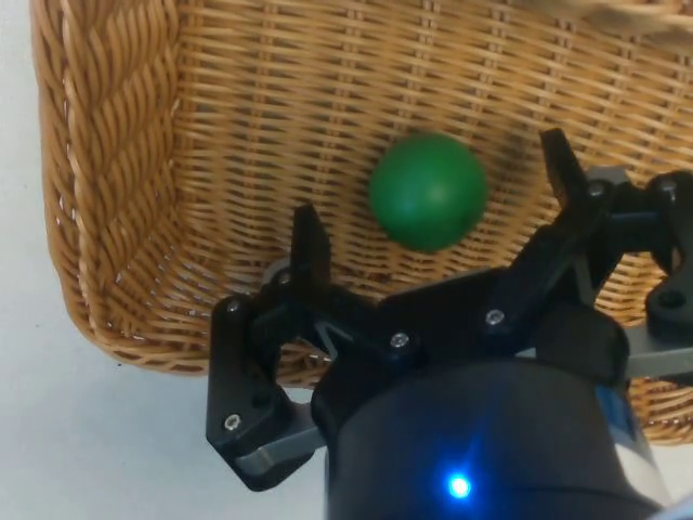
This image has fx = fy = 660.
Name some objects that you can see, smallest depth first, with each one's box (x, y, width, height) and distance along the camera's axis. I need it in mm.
green ball: [370, 134, 118, 118], 230 mm
brown wicker basket: [32, 0, 661, 374], 253 mm

